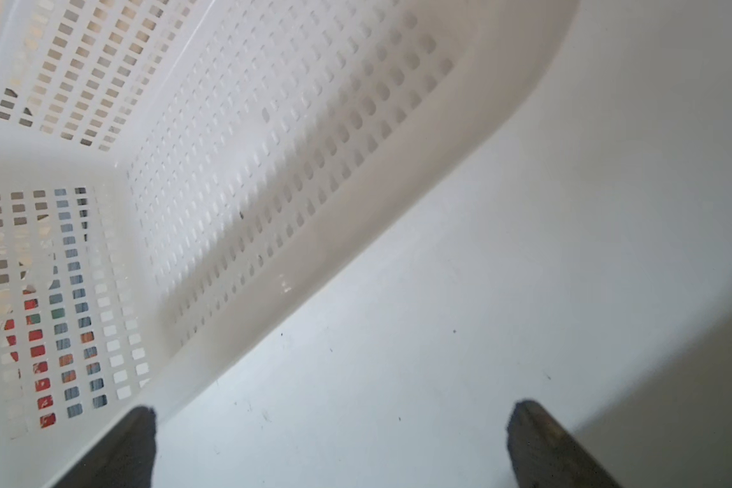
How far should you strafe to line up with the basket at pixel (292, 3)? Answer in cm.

Left by 1.6cm.

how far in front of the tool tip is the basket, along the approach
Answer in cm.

Roughly 20.4cm.

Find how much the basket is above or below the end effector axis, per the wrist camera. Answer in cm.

Up by 6.8cm.

